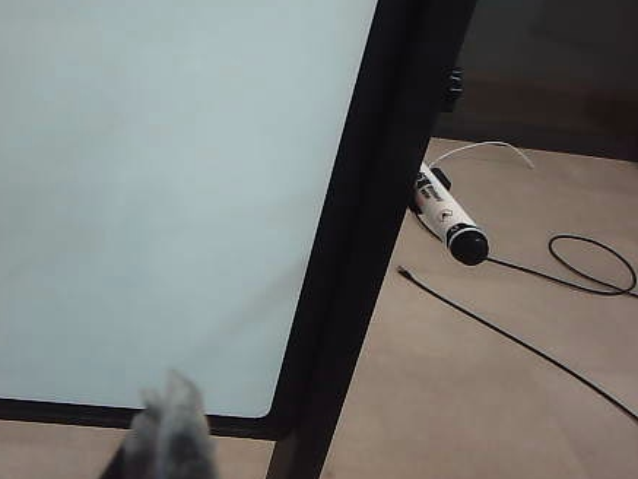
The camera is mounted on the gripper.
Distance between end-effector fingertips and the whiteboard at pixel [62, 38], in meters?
0.215 m
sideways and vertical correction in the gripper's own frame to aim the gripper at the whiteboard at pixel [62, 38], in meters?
left: 0.066 m and down: 0.023 m
